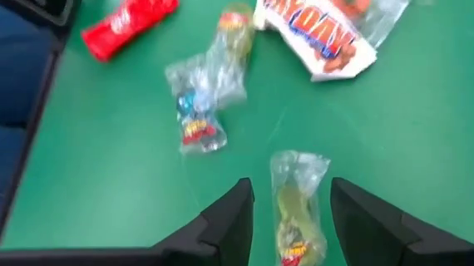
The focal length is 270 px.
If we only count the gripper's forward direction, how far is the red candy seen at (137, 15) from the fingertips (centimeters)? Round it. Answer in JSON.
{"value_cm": 15}

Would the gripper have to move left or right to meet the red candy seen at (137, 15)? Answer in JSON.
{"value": "left"}

